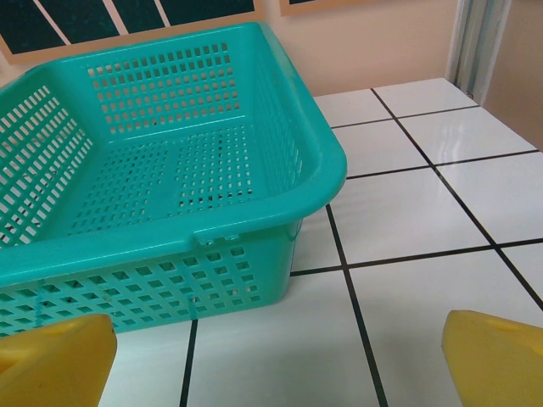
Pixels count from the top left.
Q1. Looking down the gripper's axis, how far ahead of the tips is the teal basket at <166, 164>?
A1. 0.279 m

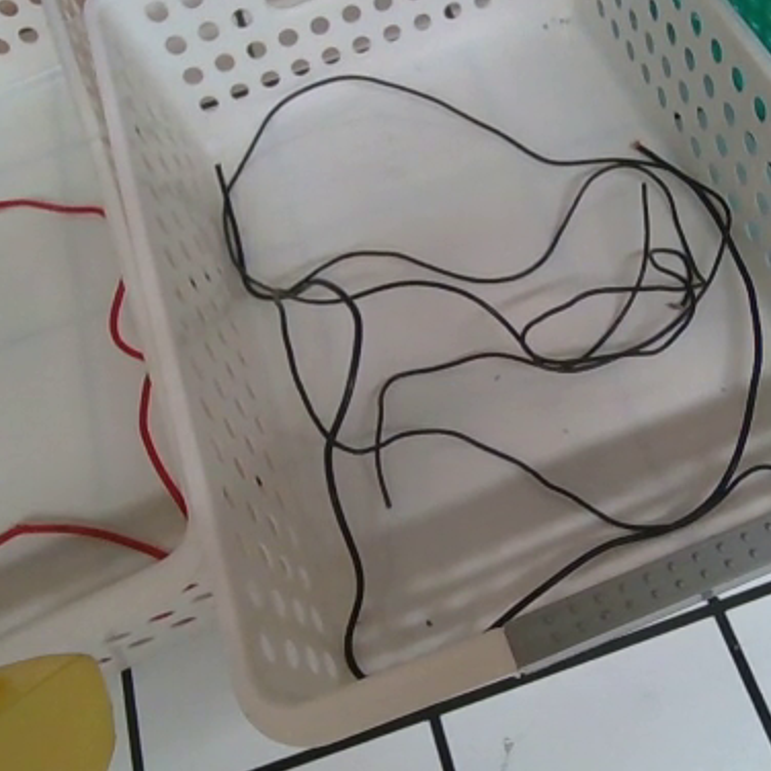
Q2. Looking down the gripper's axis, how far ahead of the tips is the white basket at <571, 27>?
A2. 0.348 m

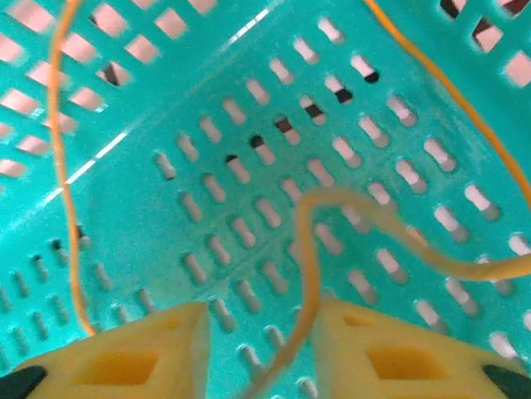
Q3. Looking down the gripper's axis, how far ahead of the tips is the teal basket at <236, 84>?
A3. 0.056 m

